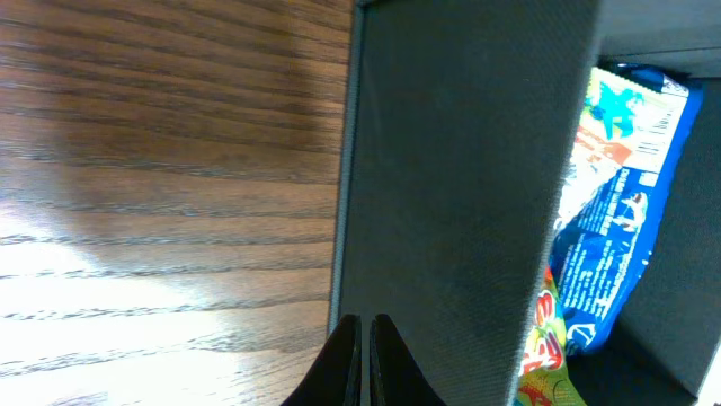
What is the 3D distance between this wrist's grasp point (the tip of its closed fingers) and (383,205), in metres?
0.04

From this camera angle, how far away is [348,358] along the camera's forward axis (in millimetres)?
70

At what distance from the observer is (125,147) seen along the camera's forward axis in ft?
0.32

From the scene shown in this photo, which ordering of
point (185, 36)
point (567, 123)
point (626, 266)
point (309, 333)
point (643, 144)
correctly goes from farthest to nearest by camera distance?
point (626, 266) → point (643, 144) → point (309, 333) → point (185, 36) → point (567, 123)

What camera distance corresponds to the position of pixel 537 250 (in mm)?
80

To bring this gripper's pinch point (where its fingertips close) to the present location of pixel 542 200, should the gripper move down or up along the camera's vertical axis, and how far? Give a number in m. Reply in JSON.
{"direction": "up", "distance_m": 0.034}

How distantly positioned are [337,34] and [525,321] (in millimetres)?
101

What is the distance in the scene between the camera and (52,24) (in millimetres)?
84

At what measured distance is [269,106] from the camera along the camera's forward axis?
0.12 metres

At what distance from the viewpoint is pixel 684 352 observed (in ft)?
0.67

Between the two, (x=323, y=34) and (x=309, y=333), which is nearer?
(x=323, y=34)

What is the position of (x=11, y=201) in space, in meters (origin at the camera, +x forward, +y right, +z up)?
(0.089, -0.087, 0.000)

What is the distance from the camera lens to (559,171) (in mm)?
76

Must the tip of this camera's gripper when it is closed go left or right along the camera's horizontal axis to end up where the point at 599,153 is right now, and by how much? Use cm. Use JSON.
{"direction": "right", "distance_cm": 11.0}

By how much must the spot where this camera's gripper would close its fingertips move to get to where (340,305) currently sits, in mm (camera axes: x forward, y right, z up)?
(54, -9, -8)

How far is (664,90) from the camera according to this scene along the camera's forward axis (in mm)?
164

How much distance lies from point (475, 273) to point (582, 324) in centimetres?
15.4

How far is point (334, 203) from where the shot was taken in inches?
5.42

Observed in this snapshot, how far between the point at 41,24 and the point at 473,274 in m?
0.12

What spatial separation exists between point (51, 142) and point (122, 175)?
0.055ft

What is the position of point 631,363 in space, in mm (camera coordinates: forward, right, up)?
(220, 162, -98)

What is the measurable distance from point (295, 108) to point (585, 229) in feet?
0.53

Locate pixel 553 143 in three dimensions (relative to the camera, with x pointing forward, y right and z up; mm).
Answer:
(76, 39, 12)

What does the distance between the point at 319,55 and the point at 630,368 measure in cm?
25.0

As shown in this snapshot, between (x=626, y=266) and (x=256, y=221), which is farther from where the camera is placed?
(x=626, y=266)

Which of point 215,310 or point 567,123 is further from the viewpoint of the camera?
point 215,310

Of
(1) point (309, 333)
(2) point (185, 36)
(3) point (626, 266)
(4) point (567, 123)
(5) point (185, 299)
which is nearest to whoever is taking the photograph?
(4) point (567, 123)
